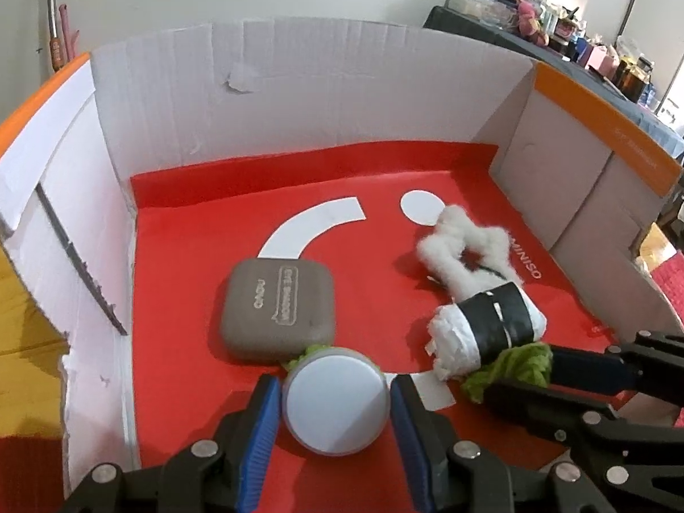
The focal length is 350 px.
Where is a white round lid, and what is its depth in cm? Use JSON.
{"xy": [335, 395], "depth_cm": 11.5}
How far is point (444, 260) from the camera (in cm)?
17.5
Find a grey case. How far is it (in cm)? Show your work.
Pixel: (278, 305)
Endpoints: (223, 310), (334, 310)
Apparent size = 334 - 223 = 111 px
Real size ≈ 4.6 cm
Depth = focal length * real size / apparent size = 350 * 4.6 / 111 = 14.5 cm
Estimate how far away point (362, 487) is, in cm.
11.8
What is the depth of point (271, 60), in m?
0.148
